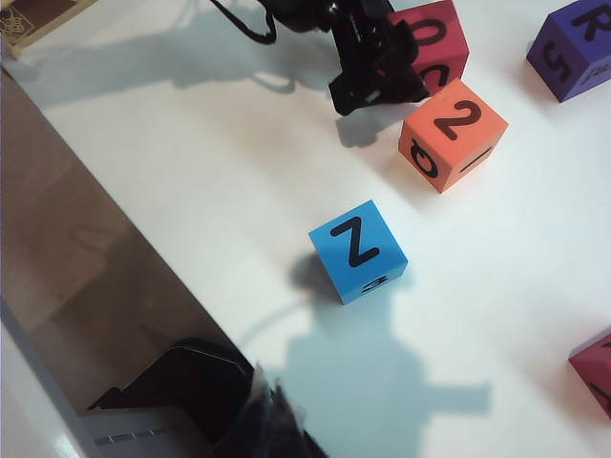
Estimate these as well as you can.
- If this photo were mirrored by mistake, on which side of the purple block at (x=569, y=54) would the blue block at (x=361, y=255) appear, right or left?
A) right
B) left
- A)
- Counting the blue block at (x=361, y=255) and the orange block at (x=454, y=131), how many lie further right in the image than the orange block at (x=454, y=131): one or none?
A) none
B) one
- A)
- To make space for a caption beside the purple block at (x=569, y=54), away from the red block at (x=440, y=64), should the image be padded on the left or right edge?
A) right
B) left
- A)
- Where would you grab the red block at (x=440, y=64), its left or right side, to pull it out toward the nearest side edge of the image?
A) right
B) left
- A)
